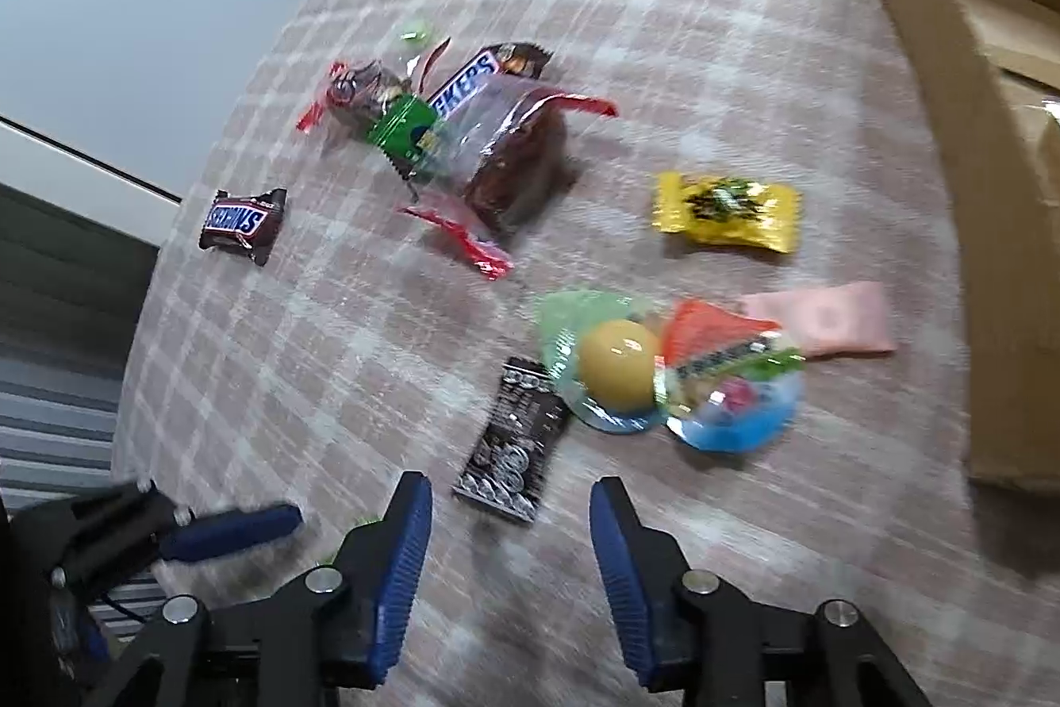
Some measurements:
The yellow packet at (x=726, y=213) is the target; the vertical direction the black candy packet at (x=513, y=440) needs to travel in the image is up.
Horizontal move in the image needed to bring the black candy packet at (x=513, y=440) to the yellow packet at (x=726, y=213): right.
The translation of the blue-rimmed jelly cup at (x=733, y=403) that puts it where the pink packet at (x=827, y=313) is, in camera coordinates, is 3.6 centimetres right, 2.5 centimetres up and 0.5 centimetres forward.
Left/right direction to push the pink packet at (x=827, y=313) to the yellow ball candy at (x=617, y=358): left.
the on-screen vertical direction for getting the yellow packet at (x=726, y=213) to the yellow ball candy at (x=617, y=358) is down
